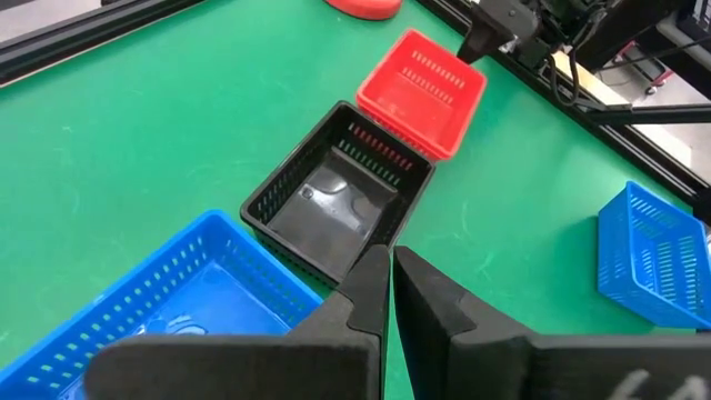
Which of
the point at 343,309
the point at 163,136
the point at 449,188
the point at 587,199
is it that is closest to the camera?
the point at 343,309

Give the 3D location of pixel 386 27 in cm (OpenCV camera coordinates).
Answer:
(4.0, -25.3, 51.4)

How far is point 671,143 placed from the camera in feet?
2.030

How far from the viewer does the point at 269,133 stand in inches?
14.34

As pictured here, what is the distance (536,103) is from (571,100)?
0.058 metres

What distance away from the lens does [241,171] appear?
335 millimetres

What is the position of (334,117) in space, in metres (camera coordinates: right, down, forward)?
(-0.022, -0.080, 0.334)

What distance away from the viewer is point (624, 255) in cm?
38.4

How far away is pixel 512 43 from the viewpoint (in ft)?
1.848

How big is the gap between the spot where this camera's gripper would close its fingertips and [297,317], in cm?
17.5

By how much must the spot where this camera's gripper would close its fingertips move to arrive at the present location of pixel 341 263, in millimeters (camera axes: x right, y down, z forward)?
(-25, 34, 208)

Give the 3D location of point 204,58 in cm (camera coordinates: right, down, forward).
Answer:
(-16.5, -15.6, 38.3)

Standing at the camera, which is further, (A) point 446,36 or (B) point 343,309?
(A) point 446,36

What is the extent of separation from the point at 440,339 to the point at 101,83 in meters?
0.391

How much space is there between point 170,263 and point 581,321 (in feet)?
1.324

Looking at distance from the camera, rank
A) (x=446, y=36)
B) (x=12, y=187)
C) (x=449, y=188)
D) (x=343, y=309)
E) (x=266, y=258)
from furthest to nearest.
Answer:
1. (x=446, y=36)
2. (x=449, y=188)
3. (x=12, y=187)
4. (x=266, y=258)
5. (x=343, y=309)

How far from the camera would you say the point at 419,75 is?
45.2 centimetres

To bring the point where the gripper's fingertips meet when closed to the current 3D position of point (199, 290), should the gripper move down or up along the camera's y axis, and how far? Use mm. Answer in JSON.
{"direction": "down", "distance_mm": 46}

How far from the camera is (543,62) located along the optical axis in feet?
1.852

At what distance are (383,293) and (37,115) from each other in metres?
0.365

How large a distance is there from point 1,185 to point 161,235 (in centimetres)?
11.7

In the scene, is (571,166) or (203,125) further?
(571,166)

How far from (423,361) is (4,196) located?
1.098ft

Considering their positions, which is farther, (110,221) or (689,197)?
(689,197)

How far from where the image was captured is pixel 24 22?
1255 millimetres

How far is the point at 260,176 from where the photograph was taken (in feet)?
1.114

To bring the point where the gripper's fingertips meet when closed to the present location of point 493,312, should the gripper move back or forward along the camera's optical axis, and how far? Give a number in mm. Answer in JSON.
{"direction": "back", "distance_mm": 44}
